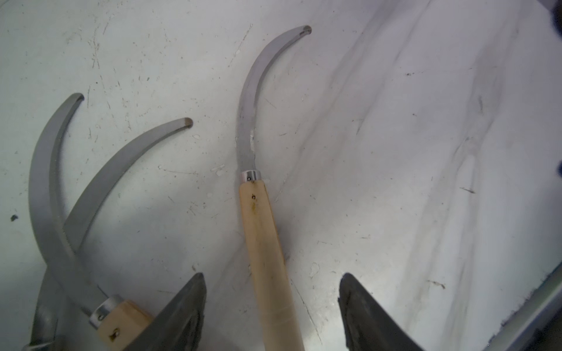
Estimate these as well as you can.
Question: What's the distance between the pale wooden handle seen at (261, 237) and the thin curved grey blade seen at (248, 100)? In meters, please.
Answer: Approx. 0.114 meters.

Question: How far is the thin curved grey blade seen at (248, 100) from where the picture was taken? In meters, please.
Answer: Approx. 0.179 meters.

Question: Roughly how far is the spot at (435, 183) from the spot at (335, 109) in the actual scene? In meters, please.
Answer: Approx. 0.108 meters.

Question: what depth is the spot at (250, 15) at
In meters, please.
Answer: Approx. 0.204 meters.

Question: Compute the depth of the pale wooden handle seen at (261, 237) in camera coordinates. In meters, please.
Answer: Approx. 0.131 meters.

